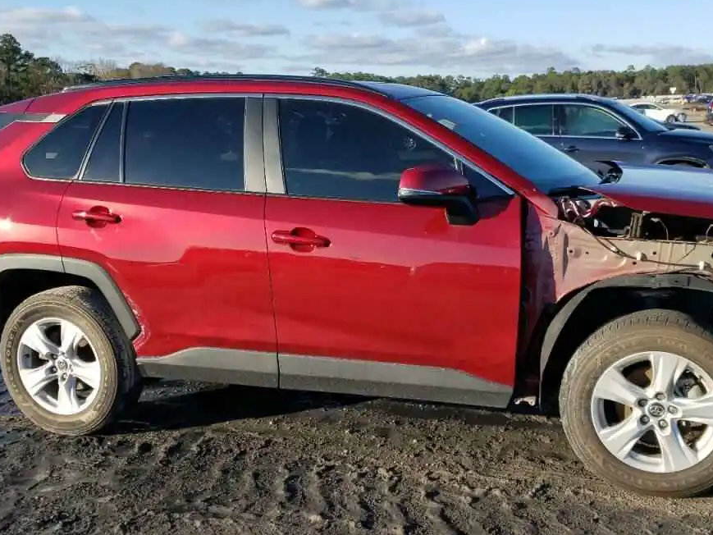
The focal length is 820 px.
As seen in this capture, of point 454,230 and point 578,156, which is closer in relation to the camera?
point 454,230

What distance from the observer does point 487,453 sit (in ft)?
14.1

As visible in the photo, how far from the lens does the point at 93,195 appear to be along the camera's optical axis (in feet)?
14.9

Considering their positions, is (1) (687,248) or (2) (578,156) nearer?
(1) (687,248)

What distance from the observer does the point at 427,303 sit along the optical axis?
3.91 metres

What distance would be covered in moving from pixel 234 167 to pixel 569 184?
1752 mm

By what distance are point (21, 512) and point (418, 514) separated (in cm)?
182

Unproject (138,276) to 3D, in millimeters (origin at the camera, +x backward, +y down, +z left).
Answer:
(-4424, 45, 1151)

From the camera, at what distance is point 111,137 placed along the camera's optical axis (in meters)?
4.63

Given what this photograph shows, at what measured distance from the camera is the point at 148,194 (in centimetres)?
442

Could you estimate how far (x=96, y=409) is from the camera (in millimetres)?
4627

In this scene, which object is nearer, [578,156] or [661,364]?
[661,364]

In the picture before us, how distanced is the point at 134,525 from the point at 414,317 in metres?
1.57

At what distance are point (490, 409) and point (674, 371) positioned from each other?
137cm

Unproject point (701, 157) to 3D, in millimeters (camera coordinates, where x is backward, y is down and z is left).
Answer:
(-10514, -1441, -4506)

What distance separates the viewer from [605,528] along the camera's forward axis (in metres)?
3.47

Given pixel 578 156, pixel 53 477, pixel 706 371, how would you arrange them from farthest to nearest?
pixel 578 156 > pixel 53 477 > pixel 706 371

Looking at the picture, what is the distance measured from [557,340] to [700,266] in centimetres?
73

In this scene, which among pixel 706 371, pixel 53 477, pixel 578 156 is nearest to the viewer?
pixel 706 371

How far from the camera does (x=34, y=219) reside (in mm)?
4616

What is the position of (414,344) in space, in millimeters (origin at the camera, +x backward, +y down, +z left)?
(-4006, 374, -285)

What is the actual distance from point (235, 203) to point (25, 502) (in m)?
1.73

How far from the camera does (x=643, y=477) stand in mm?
3680
